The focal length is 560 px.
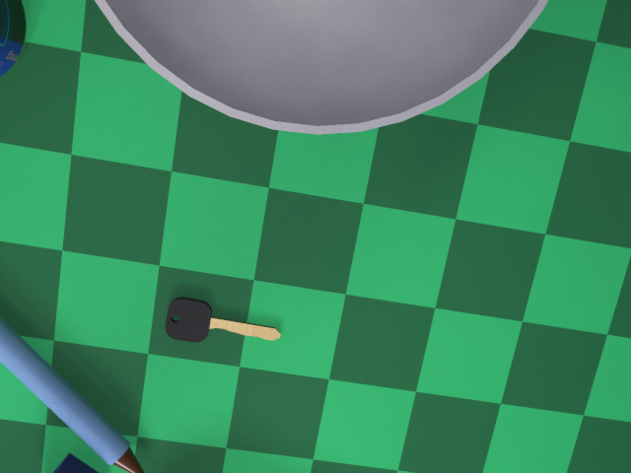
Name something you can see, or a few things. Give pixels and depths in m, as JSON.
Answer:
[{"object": "marker", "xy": [40, 377], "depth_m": 0.250}, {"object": "key", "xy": [203, 321], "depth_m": 0.259}]

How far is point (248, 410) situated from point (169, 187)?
0.375 feet

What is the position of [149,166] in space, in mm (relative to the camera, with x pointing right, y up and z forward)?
(-73, 31, 246)

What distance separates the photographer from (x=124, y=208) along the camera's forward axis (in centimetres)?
24.9

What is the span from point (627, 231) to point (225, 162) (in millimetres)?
190

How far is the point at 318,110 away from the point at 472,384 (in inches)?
6.20

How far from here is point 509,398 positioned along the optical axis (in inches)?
11.08

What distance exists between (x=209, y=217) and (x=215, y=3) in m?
0.090

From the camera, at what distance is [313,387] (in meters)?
0.273

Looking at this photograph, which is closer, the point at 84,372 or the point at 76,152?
the point at 76,152

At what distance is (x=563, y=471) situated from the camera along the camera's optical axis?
29.2cm

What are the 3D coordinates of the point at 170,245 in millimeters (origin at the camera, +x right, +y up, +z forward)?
(-66, -4, 254)

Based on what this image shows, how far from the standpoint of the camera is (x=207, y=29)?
22.1 centimetres

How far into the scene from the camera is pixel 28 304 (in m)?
0.255

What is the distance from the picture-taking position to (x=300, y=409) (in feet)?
0.902

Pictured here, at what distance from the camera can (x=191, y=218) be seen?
0.827ft
